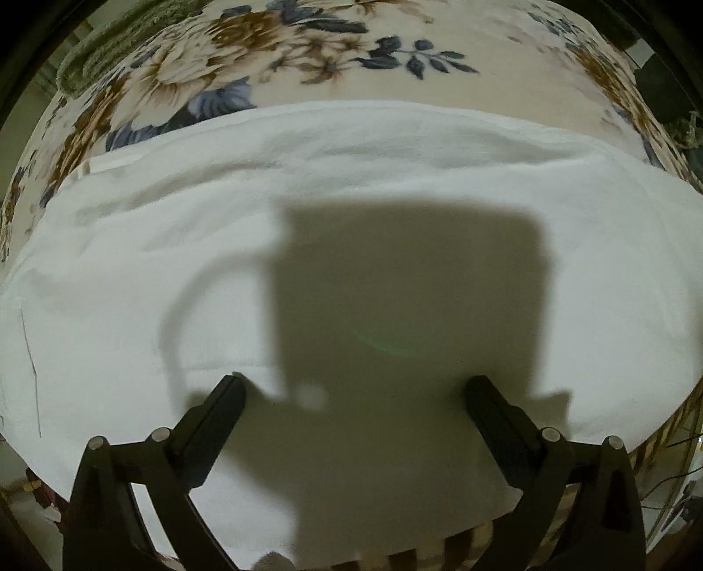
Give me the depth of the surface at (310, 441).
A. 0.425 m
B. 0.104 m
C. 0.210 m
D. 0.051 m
B
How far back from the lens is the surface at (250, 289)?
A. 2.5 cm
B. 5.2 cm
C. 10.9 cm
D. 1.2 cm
C
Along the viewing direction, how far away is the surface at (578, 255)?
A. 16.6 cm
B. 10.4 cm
B
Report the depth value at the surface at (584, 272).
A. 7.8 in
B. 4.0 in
B
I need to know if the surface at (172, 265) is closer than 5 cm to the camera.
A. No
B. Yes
A
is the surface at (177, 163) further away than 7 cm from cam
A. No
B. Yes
B
